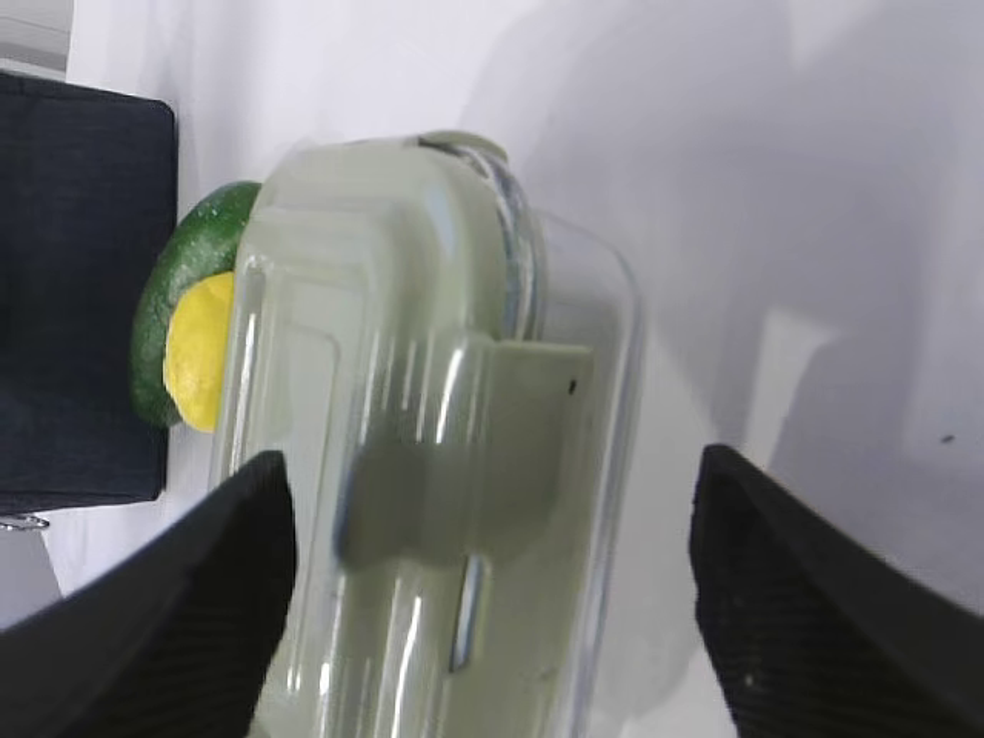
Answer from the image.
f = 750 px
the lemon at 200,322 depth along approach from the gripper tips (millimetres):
148
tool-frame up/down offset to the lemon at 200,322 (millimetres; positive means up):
-31
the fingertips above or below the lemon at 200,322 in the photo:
below
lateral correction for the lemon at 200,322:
left
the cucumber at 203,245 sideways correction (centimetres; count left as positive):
+10.6
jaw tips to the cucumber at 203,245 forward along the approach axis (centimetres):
18.3
